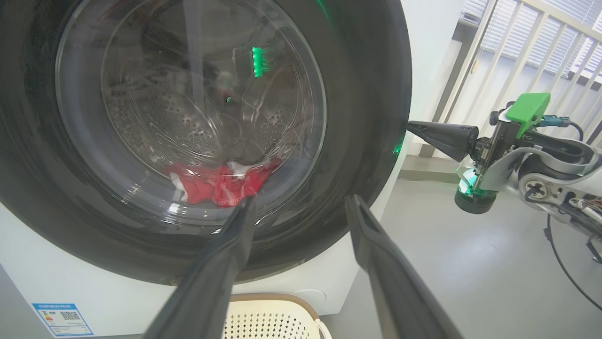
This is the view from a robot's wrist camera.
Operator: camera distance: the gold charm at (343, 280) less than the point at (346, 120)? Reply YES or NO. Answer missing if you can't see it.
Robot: missing
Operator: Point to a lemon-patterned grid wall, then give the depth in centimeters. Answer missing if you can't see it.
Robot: missing
Operator: How far away from the viewer does the white railing at (508, 57) sit? A rough figure will do. Tell me briefly. Answer missing if you can't see it.
Robot: Close to 122cm.
Operator: Locate the washing machine and estimate the distance from the camera (centimeters). Answer missing if you can't see it.
Robot: (71, 278), 33cm
